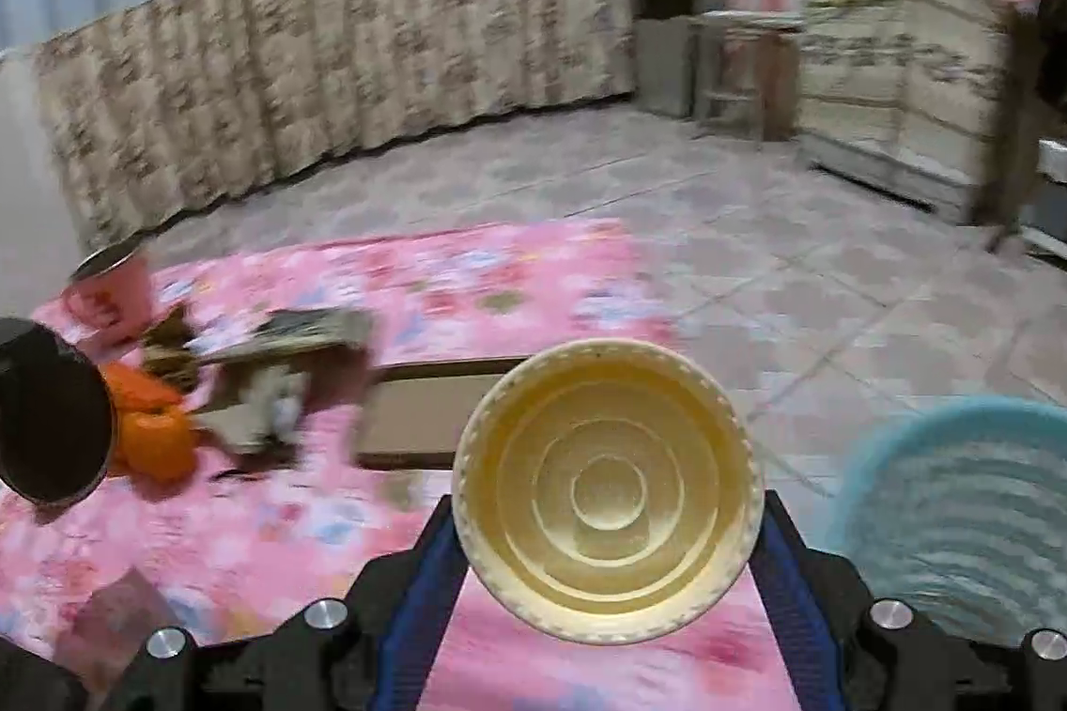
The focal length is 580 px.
Question: If the orange located at column 153, row 434 rolls and bumps the cream ridged plastic lid located at column 604, row 429, does the cream ridged plastic lid located at column 604, row 429 get pushed right or left as the camera sees it?
Answer: right

Question: Put a dot at the midpoint of the cream ridged plastic lid located at column 604, row 429 and the orange located at column 153, row 434: is the orange located at column 153, row 434 to the dot's left or right?
Answer: left

Question: After spinning the image half a turn, is the light blue basket located at column 1045, row 551 on the left-hand side?
Answer: yes

